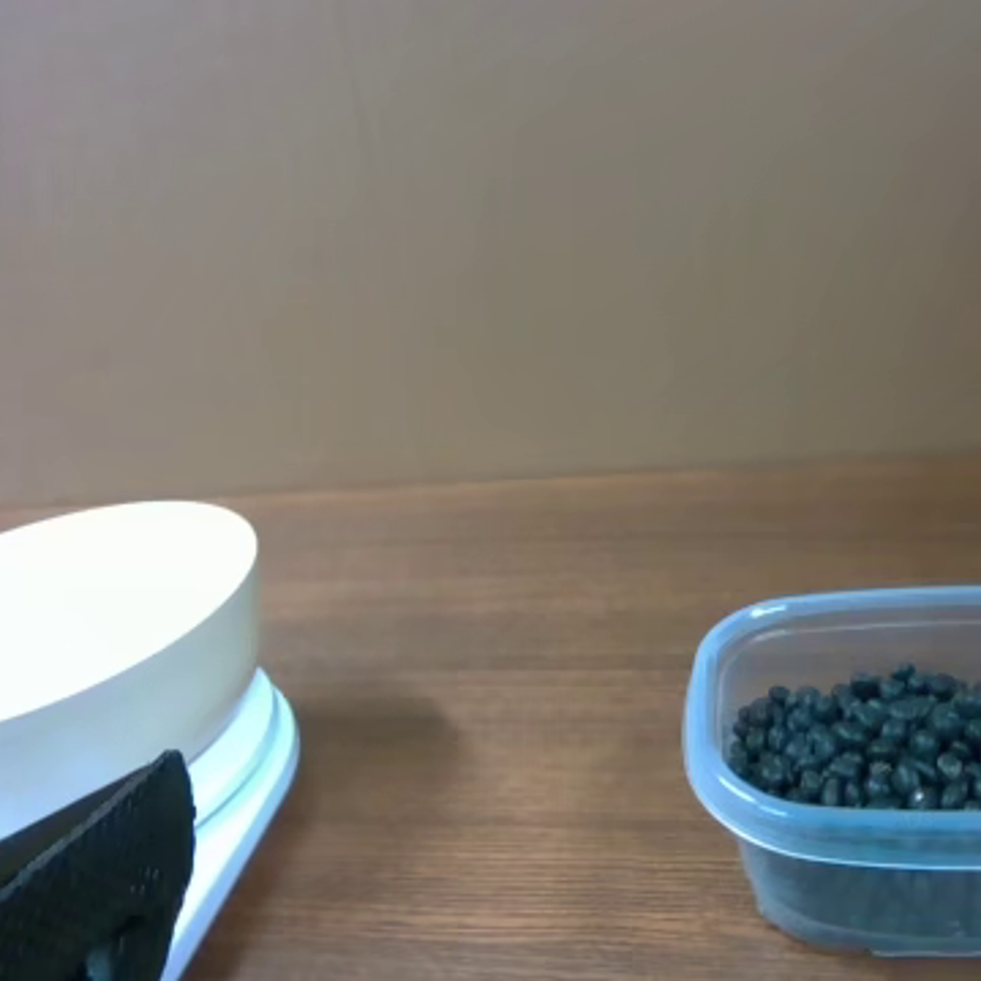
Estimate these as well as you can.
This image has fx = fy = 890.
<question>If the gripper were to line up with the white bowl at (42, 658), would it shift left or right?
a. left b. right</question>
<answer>a</answer>
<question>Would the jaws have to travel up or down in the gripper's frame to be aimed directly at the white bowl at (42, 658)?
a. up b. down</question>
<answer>b</answer>
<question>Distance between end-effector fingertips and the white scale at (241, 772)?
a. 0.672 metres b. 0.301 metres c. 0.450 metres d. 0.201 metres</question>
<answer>b</answer>
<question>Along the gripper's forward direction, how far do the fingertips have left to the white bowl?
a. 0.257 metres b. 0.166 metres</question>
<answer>a</answer>
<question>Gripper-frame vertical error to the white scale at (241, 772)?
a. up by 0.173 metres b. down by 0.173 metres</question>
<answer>b</answer>
